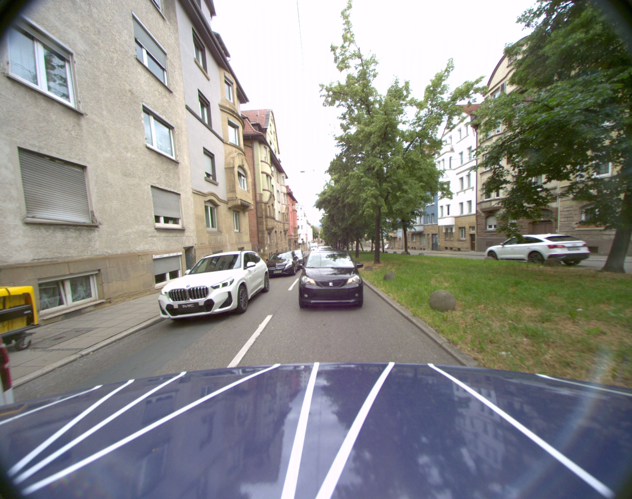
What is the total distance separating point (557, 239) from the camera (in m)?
10.2

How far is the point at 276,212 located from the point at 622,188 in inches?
1229

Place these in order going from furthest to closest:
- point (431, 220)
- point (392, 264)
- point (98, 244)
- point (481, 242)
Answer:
point (431, 220), point (481, 242), point (392, 264), point (98, 244)

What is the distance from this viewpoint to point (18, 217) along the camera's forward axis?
195 inches

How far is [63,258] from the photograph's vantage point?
18.9 ft

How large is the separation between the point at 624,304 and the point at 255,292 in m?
7.90

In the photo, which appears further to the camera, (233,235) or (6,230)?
(233,235)

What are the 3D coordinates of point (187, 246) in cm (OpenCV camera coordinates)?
(-650, -25, 1112)

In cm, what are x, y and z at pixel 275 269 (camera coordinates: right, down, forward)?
(-228, 97, 1211)

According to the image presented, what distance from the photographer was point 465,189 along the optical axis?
91.4ft

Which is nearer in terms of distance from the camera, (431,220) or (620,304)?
(620,304)

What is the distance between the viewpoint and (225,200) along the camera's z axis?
51.6 ft

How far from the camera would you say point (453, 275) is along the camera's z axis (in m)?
8.21

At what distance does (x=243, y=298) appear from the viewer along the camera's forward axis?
567 centimetres

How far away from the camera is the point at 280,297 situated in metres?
7.67

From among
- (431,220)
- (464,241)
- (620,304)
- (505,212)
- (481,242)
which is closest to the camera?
(620,304)

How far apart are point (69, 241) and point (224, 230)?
371 inches

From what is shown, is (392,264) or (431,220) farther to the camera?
(431,220)

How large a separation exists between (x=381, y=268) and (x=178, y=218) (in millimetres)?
10664

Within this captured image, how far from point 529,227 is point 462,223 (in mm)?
9368

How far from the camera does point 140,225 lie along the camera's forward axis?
8234mm

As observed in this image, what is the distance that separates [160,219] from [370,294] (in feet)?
29.8

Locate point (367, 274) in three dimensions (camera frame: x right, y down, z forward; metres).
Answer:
(2.40, 1.10, 10.67)
